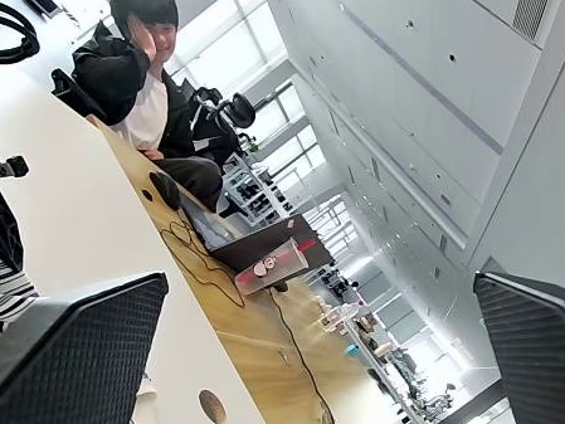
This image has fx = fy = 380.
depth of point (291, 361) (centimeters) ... 85.2
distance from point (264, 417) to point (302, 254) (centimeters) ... 43.0
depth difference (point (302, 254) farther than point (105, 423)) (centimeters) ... 84.5
